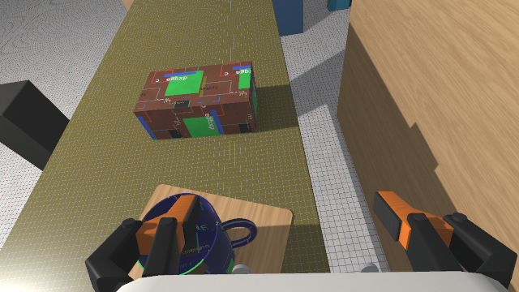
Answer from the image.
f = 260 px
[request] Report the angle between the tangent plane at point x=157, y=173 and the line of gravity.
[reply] 90 deg
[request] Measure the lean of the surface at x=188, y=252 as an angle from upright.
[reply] 90 deg
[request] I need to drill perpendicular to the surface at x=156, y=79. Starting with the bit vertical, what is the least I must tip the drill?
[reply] 0 deg
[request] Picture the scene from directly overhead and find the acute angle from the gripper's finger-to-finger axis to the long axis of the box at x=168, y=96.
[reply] 1 deg
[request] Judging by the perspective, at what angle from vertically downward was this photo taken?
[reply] 39 deg
